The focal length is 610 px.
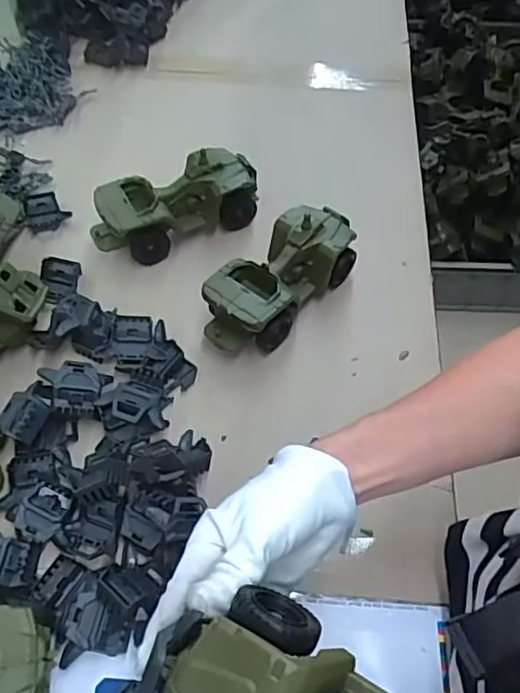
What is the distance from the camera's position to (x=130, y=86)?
35.93 inches

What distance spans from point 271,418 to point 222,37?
2.576 feet

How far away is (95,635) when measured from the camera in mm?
451

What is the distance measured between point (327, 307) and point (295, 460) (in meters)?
0.324

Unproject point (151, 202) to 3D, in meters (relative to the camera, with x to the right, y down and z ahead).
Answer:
(-0.119, -0.158, 0.670)

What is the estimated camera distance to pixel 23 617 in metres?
0.418

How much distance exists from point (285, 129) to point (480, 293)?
741 millimetres

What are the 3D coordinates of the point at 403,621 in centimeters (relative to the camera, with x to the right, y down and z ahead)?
(11.4, 21.9, 47.7)

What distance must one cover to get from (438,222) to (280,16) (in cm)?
54.2

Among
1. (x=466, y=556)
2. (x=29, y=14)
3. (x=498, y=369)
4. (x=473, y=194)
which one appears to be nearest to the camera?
(x=498, y=369)

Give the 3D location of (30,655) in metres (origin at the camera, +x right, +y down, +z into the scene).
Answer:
(-0.156, 0.210, 0.404)

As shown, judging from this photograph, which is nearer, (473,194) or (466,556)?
(466,556)

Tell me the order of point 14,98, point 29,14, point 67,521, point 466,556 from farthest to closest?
point 29,14
point 14,98
point 67,521
point 466,556

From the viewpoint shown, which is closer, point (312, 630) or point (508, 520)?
point (312, 630)

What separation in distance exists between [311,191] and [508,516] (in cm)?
67.8

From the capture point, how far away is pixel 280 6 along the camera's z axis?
3.579 feet

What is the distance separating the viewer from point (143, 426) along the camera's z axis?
0.565 meters

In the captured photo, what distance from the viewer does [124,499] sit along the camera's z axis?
1.661ft

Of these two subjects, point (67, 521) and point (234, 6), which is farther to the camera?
point (234, 6)

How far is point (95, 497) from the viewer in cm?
51.1

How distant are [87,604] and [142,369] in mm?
218

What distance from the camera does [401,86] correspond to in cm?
87.8

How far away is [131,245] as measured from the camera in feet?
2.196
